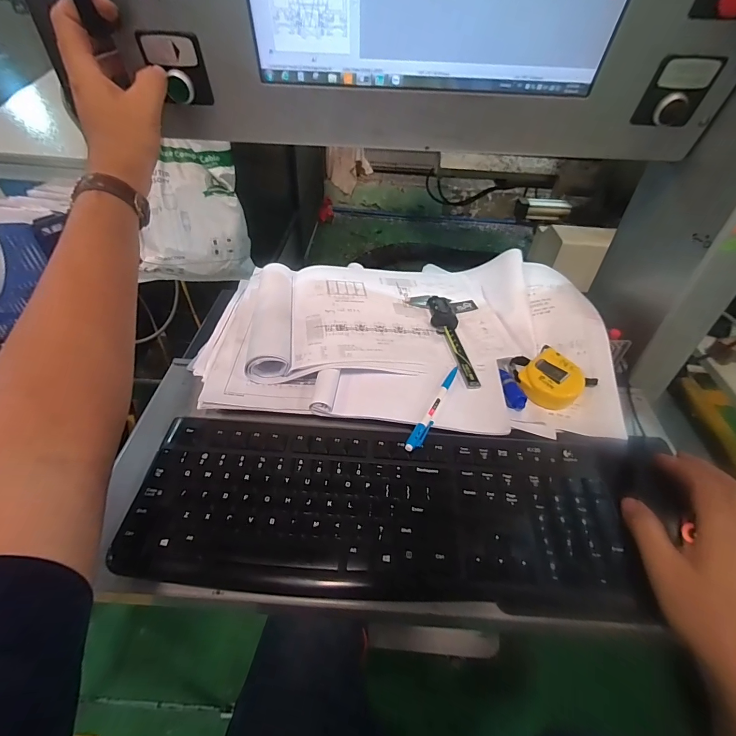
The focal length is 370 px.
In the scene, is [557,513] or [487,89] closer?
[557,513]

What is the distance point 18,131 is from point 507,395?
2257mm

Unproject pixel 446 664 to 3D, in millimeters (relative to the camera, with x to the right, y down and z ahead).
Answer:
(231, 875, 1088)

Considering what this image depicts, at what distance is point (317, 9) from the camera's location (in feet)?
1.120

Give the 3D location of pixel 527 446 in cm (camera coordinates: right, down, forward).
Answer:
(16.4, 8.0, 37.9)

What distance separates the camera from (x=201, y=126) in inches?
16.25

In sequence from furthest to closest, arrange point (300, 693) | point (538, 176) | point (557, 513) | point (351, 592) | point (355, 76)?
1. point (538, 176)
2. point (300, 693)
3. point (355, 76)
4. point (557, 513)
5. point (351, 592)

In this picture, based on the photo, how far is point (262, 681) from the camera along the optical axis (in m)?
0.559

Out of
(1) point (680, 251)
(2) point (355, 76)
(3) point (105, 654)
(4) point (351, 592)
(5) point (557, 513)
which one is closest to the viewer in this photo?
(4) point (351, 592)

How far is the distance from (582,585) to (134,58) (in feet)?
2.072

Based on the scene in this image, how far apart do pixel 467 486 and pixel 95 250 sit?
0.387m

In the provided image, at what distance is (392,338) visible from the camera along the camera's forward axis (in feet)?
1.528

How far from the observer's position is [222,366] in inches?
17.12

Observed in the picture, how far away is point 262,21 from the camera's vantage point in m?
0.349

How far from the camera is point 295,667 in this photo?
0.569 m

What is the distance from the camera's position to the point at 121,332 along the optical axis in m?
0.316

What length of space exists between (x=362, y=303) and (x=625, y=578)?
0.397 metres

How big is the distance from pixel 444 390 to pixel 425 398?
0.088 ft

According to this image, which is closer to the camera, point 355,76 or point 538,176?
point 355,76

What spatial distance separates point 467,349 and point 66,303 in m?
0.407

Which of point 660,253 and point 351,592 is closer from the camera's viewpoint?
point 351,592

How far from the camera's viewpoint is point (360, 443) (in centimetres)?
37.5

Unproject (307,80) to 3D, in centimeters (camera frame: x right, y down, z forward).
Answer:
(-6.4, -30.1, 38.6)
